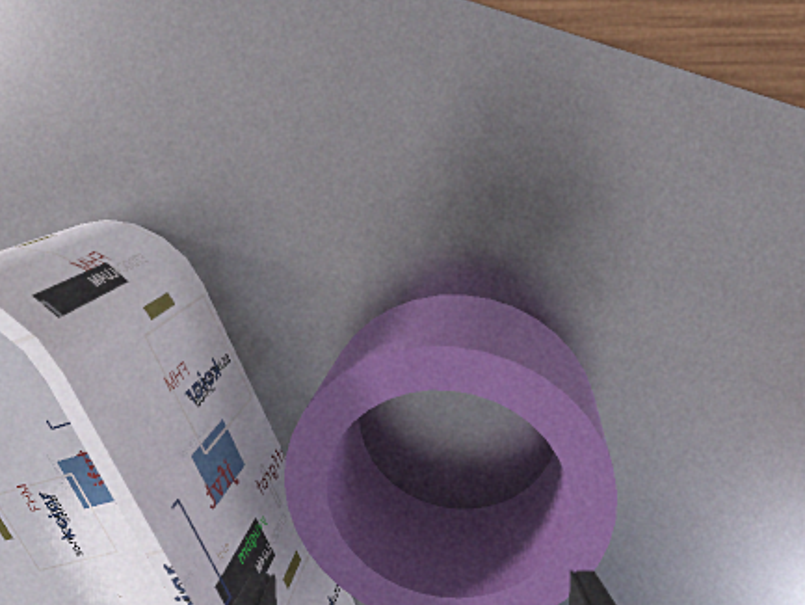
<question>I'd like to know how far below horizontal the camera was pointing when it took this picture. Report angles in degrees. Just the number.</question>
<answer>69</answer>
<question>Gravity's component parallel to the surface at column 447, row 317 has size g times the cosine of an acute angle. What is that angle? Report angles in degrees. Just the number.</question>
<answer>0</answer>
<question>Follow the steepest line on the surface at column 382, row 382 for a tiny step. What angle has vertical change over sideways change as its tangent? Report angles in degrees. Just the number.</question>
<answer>0</answer>
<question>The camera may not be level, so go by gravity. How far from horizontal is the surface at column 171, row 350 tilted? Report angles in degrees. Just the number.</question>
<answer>90</answer>
